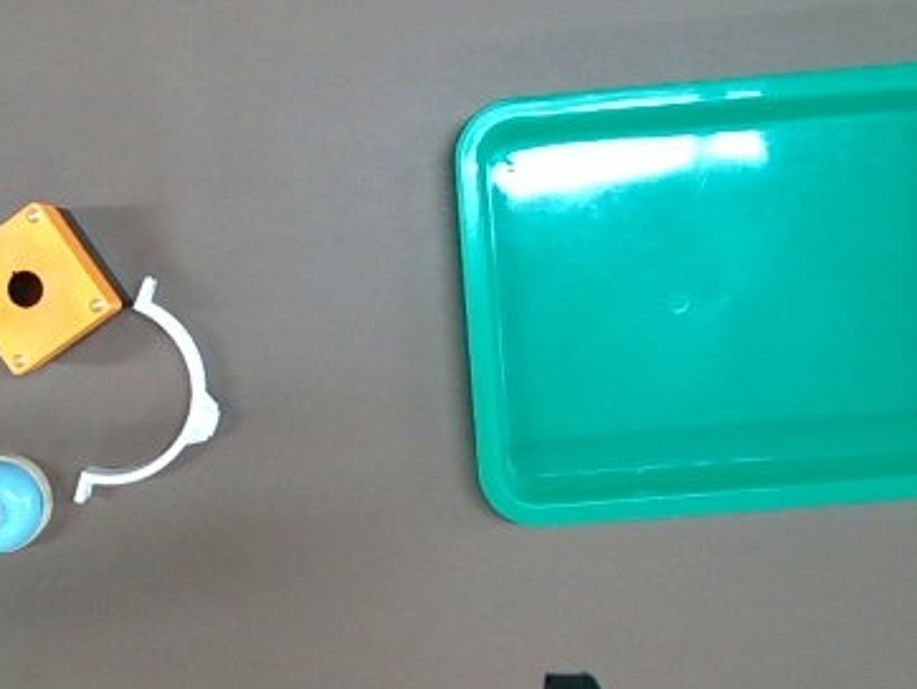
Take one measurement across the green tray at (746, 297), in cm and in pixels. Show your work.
Physical span ≈ 26.4 cm
Edge pixels: (728, 80), (761, 509)
Apparent span = √((761 − 728)² + (509 − 80)²) = 430 px
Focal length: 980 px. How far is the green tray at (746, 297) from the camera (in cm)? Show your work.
Distance = focal length × physical span ÷ apparent span = 980 × 26.4 ÷ 430 = 60.2 cm
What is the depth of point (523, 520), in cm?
61.1
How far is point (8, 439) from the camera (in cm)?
64.9
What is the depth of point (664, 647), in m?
0.641
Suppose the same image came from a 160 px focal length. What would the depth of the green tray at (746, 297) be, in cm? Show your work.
Distance = focal length × physical span ÷ apparent span = 160 × 26.4 ÷ 430 = 9.8 cm
